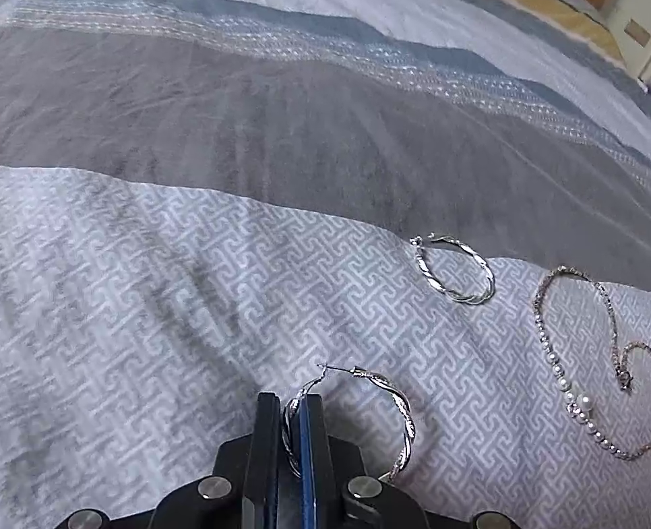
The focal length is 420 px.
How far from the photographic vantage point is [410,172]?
0.681ft

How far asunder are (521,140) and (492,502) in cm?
24.8

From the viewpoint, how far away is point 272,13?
31.0 cm

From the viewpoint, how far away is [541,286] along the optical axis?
181 mm

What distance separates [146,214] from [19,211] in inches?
2.05

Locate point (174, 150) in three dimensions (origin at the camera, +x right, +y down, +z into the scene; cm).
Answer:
(-6.5, -5.1, 16.9)

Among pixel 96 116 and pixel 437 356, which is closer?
pixel 437 356

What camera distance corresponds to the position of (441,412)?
0.128 meters

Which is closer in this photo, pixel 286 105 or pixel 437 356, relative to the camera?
pixel 437 356

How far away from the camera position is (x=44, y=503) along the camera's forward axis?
0.247 feet

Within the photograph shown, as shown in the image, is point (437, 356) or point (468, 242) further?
point (468, 242)

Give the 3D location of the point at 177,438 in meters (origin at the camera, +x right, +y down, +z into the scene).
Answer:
(-0.039, 0.047, 0.100)

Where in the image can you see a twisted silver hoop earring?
(400, 404)

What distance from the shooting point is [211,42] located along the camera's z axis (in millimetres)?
248

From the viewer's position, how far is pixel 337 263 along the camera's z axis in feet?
0.506

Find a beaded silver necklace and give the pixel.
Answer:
(581, 406)

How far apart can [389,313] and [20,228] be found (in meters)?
0.139

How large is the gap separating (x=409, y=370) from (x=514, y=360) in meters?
0.049

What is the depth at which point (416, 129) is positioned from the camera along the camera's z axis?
0.781 ft
